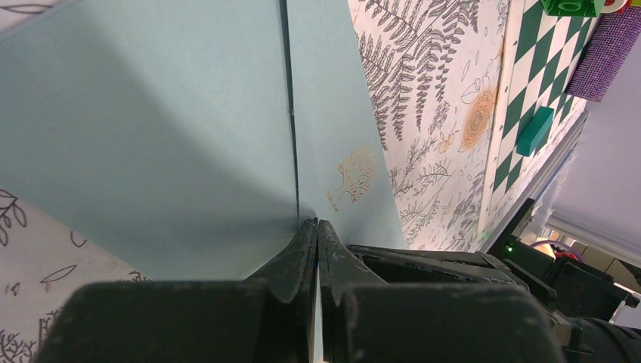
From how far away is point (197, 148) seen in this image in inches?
3.88

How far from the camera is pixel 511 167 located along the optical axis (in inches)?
14.14

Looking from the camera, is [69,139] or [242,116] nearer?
[69,139]

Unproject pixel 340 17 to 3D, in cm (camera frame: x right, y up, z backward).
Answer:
(0.7, 6.0, -11.6)

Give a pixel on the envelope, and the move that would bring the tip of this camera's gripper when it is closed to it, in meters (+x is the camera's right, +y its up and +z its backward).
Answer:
(151, 136), offset (-0.044, 0.032, 0.061)

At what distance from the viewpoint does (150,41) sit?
0.079 meters

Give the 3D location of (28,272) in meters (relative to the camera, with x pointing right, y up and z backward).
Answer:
(-0.075, -0.022, -0.082)

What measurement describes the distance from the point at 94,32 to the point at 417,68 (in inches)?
5.39

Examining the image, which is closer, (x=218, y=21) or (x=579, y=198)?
(x=218, y=21)

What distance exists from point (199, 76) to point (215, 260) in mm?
66

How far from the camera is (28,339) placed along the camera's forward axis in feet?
0.291

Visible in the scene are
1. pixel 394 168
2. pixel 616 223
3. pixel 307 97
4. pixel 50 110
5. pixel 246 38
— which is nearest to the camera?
pixel 50 110

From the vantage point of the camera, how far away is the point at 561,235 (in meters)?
0.746

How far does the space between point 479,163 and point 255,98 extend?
0.789 feet

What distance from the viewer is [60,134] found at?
7.5cm

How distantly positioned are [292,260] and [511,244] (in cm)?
46.8

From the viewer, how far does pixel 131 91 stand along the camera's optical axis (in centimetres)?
8.1

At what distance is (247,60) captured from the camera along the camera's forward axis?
0.098m
